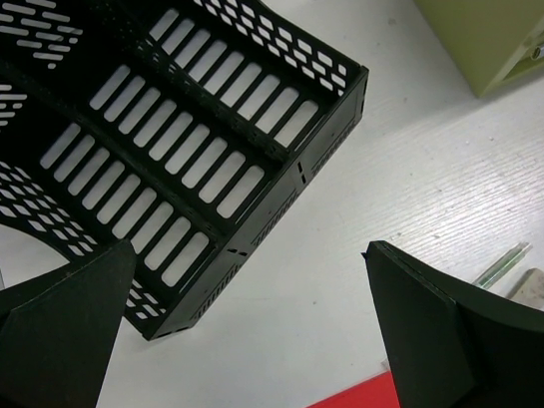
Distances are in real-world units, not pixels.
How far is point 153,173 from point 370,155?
209 millimetres

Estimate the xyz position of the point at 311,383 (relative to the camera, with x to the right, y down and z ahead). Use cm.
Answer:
(3.3, 15.0, 32.4)

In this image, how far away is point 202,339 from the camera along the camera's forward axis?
0.346 metres

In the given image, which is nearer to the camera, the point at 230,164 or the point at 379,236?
the point at 379,236

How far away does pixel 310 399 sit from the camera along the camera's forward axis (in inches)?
12.67

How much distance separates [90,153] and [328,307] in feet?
0.926

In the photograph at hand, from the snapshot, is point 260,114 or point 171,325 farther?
point 260,114

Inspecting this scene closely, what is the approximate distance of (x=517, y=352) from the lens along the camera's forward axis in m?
0.062

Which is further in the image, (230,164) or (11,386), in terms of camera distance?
(230,164)

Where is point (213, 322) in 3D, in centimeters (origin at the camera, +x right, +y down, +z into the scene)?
(-5.3, 10.7, 34.8)

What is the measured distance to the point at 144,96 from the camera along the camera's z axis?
40.4 centimetres

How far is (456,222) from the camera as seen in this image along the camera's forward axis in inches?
13.07

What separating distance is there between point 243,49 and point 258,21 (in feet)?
0.227

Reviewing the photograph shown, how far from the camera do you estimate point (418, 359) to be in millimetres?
102

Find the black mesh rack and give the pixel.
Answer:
(171, 162)

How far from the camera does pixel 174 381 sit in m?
0.343

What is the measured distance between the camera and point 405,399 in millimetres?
112

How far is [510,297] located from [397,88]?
20.3 centimetres
